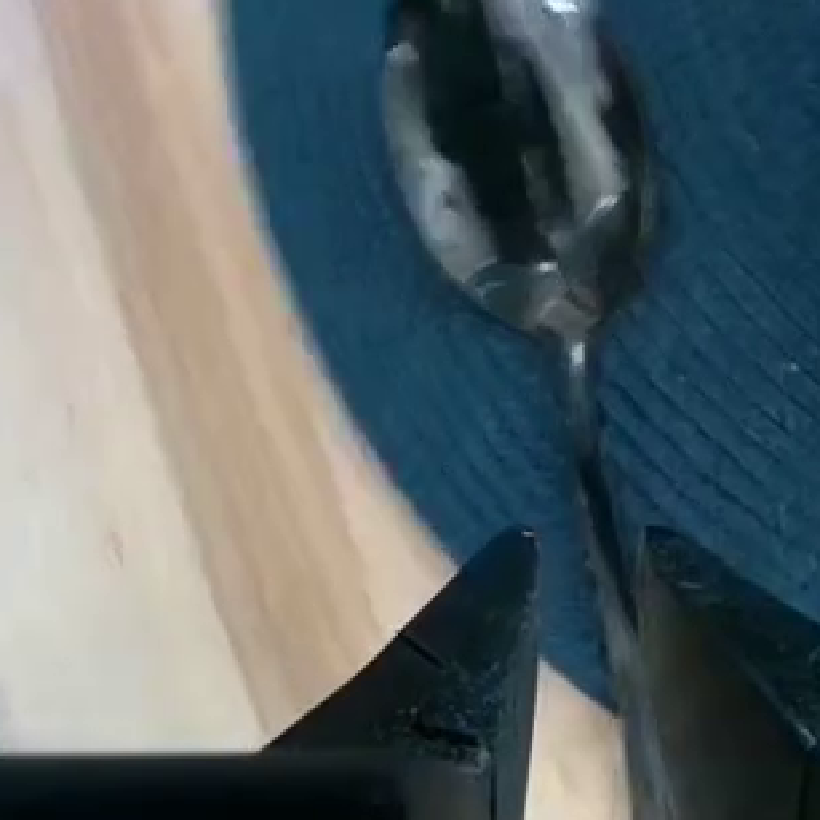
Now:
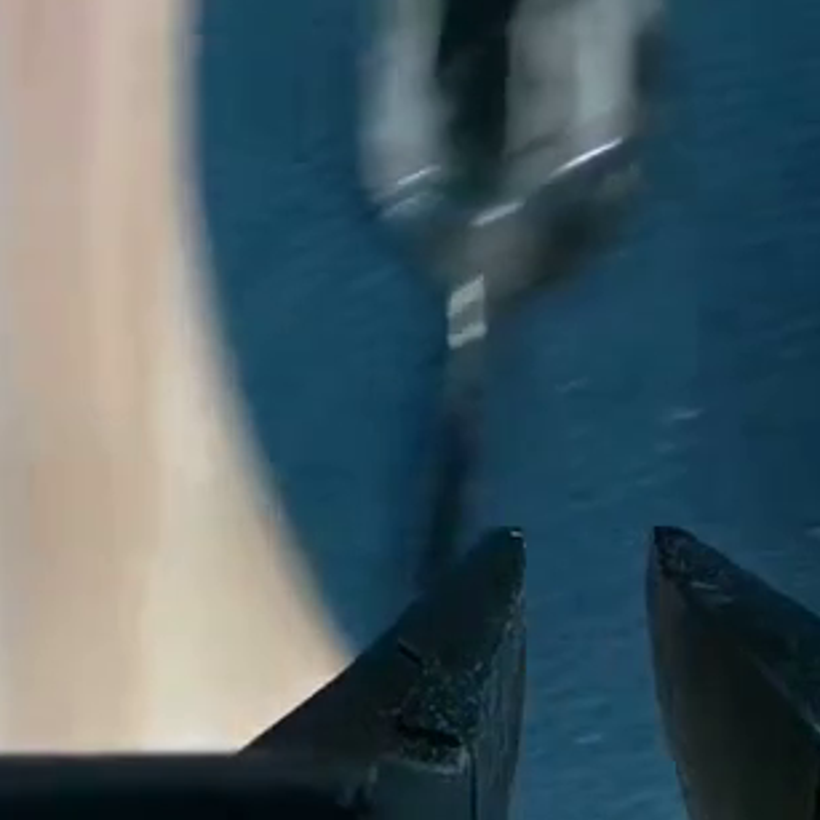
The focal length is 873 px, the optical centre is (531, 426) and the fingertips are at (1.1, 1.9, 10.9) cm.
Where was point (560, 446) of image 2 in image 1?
[686, 436]
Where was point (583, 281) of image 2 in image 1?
[649, 290]
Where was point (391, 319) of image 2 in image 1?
[508, 375]
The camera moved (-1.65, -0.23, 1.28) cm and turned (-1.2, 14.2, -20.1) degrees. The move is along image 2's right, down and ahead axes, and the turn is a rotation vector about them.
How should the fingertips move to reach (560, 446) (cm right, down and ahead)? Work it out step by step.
Same point in image 1: (686, 436)
Lens distortion: small
With the camera's turn undone = (686, 436) rotated by (1.2, -14.2, 20.1) degrees = (463, 433)
Disparity in x = 463 − 560 = -97 px
Pixels from centre = 463 − 531 = -68 px
Depth = (focal length × move right − pixels from centre × move ahead) ÷ disparity = (873 × (-1.65) − (-68) × 1.28) ÷ (-97) = (-1440.45 − (-87.04)) ÷ (-97) = -1353.41 ÷ (-97) = 14.0 cm
Right of the camera = (x − centre x) × depth ÷ focal length = (560 − 531) × 14.0 ÷ 873 = 0.5 cm
Down from the camera = (y − centre y) × depth ÷ focal length = (446 − 426) × 14.0 ÷ 873 = 0.3 cm
Offset = (right, down, depth) − fingertips = (0.5, 0.3, 14.0) − (1.1, 1.9, 10.9) = (-0.6, -1.6, 3.1) cm
Between the fingers? no
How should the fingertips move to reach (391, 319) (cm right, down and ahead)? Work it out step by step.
Same point in image 1: (508, 375)
Lens distortion: small
With the camera's turn undone = (508, 375) rotated by (1.2, -14.2, 20.1) degrees = (313, 311)
Disparity in x = 313 − 391 = -78 px
Pixels from centre = 313 − 531 = -218 px
Depth = (focal length × move right − pixels from centre × move ahead) ÷ disparity = (873 × (-1.65) − (-218) × 1.28) ÷ (-78) = (-1440.45 − (-279.04)) ÷ (-78) = -1161.41 ÷ (-78) = 14.9 cm
Right of the camera = (x − centre x) × depth ÷ focal length = (391 − 531) × 14.9 ÷ 873 = -2.4 cm
Down from the camera = (y − centre y) × depth ÷ focal length = (319 − 426) × 14.9 ÷ 873 = -1.8 cm
Offset = (right, down, depth) − fingertips = (-2.4, -1.8, 14.9) − (1.1, 1.9, 10.9) = (-3.5, -3.7, 4.0) cm
Between the fingers? no
